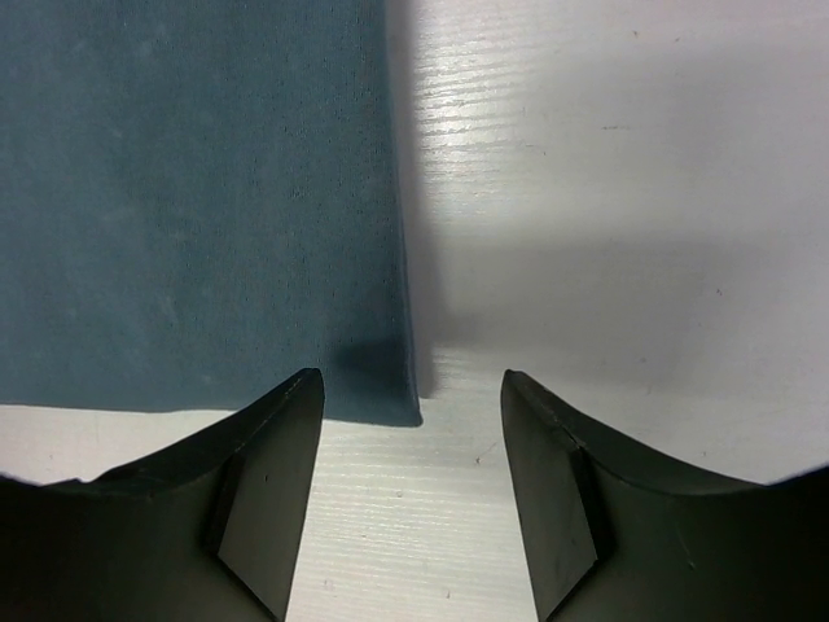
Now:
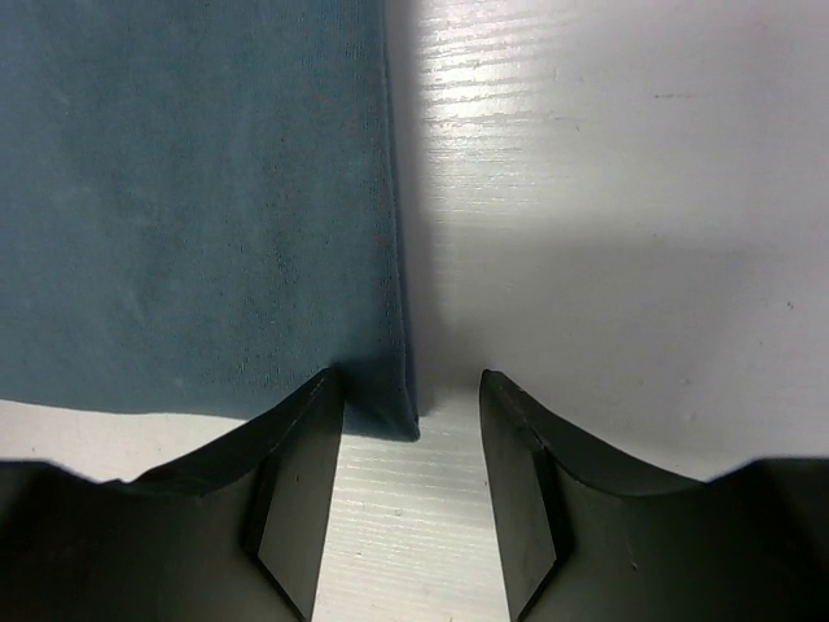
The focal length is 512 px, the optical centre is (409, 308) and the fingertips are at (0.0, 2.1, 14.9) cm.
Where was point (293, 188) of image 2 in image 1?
[313, 205]
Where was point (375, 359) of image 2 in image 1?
[383, 352]
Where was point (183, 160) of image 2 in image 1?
[218, 183]
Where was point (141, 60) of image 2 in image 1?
[187, 101]
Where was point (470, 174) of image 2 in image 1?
[458, 192]
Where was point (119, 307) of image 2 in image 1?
[157, 313]
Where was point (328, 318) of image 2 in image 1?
[341, 318]
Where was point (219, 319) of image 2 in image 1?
[244, 321]
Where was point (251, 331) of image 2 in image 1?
[272, 332]
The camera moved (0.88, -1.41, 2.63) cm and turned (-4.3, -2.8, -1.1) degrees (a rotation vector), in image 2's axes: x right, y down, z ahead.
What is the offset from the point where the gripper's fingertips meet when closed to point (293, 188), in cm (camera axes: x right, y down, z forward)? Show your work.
In image 1: (313, 205)
Lens distortion: small
With the camera's turn undone = (313, 205) rotated by (4.3, 2.8, 1.1) degrees = (340, 164)
Parallax in x = 340 - 293 = 47 px
Pixels from centre = 340 - 409 = -69 px
Depth = (focal length * move right - pixels from centre * move ahead) / parallax = (512 * 0.88 - (-69) * 2.63) / 47 = (450.56 - (-181.47)) / 47 = 632.03 / 47 = 13.4 cm
Right of the camera = (x - centre x) * depth / focal length = (293 - 409) * 13.4 / 512 = -3.0 cm
Down from the camera = (y - centre y) * depth / focal length = (188 - 308) * 13.4 / 512 = -3.1 cm
Offset = (right, down, depth) - fingertips = (-3.0, -3.1, 13.4) - (0.0, 2.1, 14.9) = (-3.0, -5.2, -1.5) cm
Would the fingertips close on that exact spot? no
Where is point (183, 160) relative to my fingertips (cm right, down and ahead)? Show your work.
In image 1: (218, 183)
Lens distortion: small
With the camera's turn undone = (218, 183) rotated by (4.3, 2.8, 1.1) degrees = (245, 140)
Parallax in x = 245 - 183 = 62 px
Pixels from centre = 245 - 409 = -164 px
Depth = (focal length * move right - pixels from centre * move ahead) / parallax = (512 * 0.88 - (-164) * 2.63) / 62 = (450.56 - (-431.32)) / 62 = 881.88 / 62 = 14.2 cm
Right of the camera = (x - centre x) * depth / focal length = (183 - 409) * 14.2 / 512 = -6.3 cm
Down from the camera = (y - centre y) * depth / focal length = (160 - 308) * 14.2 / 512 = -4.1 cm
Offset = (right, down, depth) - fingertips = (-6.3, -4.1, 14.2) - (0.0, 2.1, 14.9) = (-6.3, -6.2, -0.7) cm
Would the fingertips close on that exact spot? no
